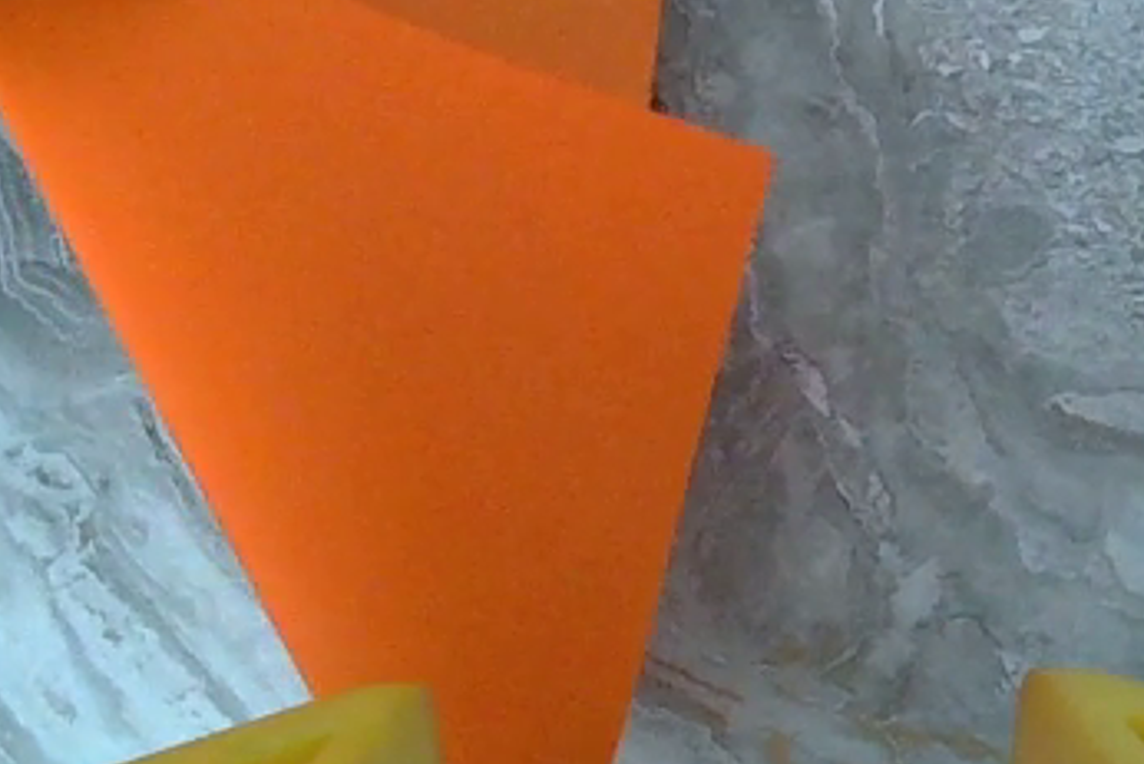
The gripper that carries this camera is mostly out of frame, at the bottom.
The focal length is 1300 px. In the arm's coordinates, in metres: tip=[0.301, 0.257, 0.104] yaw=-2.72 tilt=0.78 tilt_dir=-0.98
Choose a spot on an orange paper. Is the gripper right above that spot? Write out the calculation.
Orange paper: at (414, 276)
Spot straight below the gripper: (830, 716)
Gap right in the picture: about -0.035 m
Gap up in the picture: about 0.043 m
Picture right, in the arm's axes = (cos(yaw), sin(yaw)) = (cos(-2.72), sin(-2.72)) = (-0.912, -0.409)
Picture up, in the arm's axes = (-sin(yaw), cos(yaw)) = (0.409, -0.912)
Move = gap right * picture right + gap up * picture up = -0.035 * (-0.912, -0.409) + 0.043 * (0.409, -0.912) = (0.050, -0.025) m
Target = tip + move = (0.301, 0.257) + (0.050, -0.025) = (0.351, 0.232) m
Distance to move = sqrt(0.050^2 + (-0.025)^2) = 0.056 m
Lined up (within 0.02 m)? 0.056 >= 0.02, so no
